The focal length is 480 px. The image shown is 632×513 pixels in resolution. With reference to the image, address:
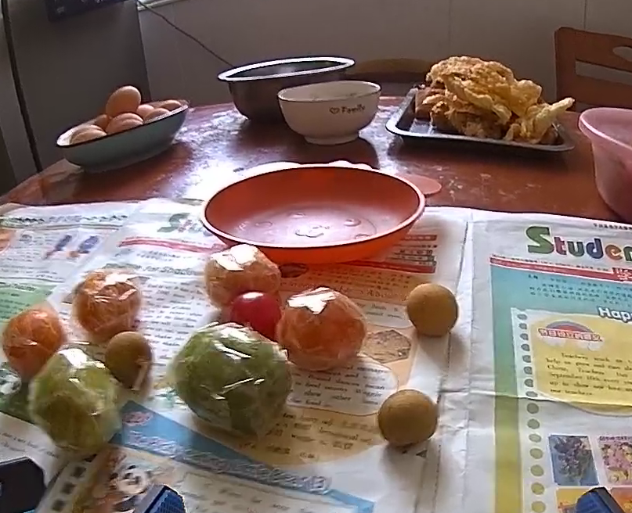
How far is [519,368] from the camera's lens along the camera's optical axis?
0.211m

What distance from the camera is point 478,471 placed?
0.164 m

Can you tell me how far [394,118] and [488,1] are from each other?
895 millimetres

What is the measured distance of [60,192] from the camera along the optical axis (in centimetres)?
53.5

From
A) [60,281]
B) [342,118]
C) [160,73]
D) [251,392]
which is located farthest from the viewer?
[160,73]

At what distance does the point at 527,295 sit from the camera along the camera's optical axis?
26.1 centimetres

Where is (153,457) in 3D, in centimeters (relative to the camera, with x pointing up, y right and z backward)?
(-8.3, -7.3, -18.7)

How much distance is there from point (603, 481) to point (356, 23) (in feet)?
4.340

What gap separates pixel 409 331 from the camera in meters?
0.242

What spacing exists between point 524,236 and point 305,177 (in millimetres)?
176

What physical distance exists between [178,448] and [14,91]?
0.951 metres

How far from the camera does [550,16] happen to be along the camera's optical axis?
112.3 centimetres

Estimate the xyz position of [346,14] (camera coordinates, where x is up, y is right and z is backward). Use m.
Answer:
(0.688, 0.062, -1.229)

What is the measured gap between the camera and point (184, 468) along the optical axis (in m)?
0.180

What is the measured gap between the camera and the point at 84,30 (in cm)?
99.7

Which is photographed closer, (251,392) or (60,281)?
(251,392)

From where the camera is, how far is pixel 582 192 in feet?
1.272

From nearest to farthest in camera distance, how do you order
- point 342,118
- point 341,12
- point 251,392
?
point 251,392 < point 342,118 < point 341,12

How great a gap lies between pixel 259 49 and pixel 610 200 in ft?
3.857

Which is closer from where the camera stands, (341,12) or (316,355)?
(316,355)

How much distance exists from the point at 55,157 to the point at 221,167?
2.249 ft

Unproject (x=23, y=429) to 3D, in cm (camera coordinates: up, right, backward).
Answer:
(-8.0, -15.8, -20.8)

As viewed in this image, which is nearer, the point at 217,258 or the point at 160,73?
the point at 217,258
